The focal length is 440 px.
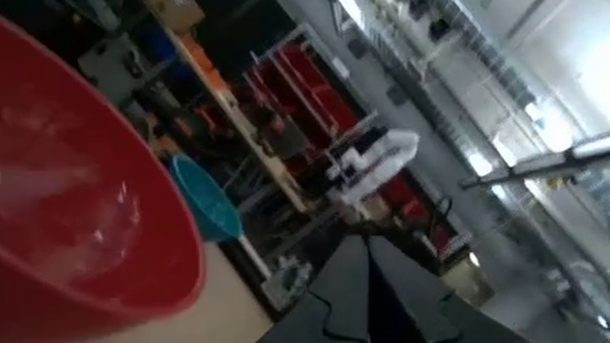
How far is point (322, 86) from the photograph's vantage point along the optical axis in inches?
203.28

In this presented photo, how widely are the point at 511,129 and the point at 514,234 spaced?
143.5 cm

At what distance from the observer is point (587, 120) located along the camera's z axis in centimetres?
362.6

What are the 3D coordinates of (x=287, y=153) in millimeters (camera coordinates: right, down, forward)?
(-138, -153, 3744)

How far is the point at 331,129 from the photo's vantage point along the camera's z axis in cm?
504.0

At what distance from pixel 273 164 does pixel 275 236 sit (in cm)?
63.8

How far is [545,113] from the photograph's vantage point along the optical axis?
375.4cm

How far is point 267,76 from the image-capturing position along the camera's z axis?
5.17 m

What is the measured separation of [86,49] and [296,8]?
2.85m

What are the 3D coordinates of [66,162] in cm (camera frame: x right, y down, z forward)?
(-19.5, -0.7, 37.2)

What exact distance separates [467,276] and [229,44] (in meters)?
3.95

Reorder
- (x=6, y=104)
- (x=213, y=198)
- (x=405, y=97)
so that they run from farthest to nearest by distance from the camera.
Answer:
(x=405, y=97)
(x=213, y=198)
(x=6, y=104)

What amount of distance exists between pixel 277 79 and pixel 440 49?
1861 millimetres

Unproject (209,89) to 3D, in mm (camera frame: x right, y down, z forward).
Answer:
(-739, -637, 3483)

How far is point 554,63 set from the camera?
3.56 meters

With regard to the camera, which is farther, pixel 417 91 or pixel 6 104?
pixel 417 91

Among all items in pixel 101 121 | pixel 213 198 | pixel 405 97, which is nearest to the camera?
pixel 101 121

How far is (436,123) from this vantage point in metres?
4.96

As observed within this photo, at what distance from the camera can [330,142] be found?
4975 mm

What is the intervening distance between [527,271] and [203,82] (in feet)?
13.85

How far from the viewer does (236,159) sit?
141.14 inches

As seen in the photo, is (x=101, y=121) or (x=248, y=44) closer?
(x=101, y=121)

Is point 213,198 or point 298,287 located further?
point 298,287
